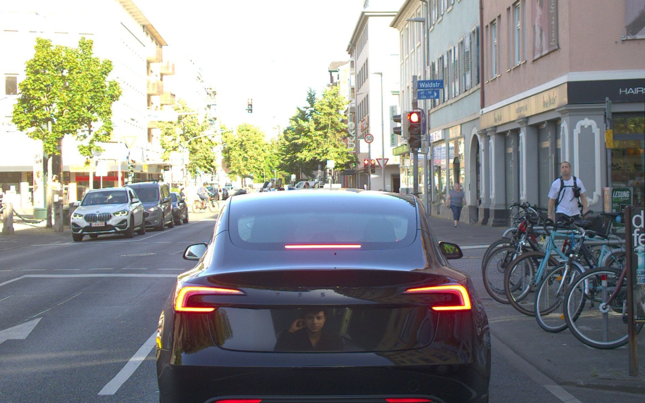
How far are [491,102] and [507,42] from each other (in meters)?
3.46

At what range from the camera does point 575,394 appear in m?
8.26

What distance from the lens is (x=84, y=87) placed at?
145 ft

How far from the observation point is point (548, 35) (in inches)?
1200

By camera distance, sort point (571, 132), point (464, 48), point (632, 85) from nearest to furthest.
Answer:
point (632, 85) → point (571, 132) → point (464, 48)

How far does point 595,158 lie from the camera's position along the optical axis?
27051 mm

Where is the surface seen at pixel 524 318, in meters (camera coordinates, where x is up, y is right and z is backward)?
(-1.31, 2.21, -12.46)

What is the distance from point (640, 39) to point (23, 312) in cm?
1763

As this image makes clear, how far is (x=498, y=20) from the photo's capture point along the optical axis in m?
38.4

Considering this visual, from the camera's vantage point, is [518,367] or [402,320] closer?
[402,320]

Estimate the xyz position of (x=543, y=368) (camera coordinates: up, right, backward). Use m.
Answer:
(-1.39, 1.83, -9.44)

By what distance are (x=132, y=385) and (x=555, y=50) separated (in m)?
23.0

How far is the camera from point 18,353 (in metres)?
10.3

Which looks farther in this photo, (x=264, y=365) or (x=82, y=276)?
(x=82, y=276)

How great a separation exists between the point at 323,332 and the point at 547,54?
2607 cm

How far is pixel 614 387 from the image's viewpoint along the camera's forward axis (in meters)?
8.42

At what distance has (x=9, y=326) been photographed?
40.5 feet

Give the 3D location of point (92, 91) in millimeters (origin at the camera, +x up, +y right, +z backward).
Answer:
(4070, -8820, -44495)

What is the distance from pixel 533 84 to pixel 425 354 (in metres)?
27.8

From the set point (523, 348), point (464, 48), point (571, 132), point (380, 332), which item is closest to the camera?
point (380, 332)

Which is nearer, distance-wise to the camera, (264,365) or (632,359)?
(264,365)

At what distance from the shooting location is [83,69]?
44601mm

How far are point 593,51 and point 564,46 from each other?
1.65 meters
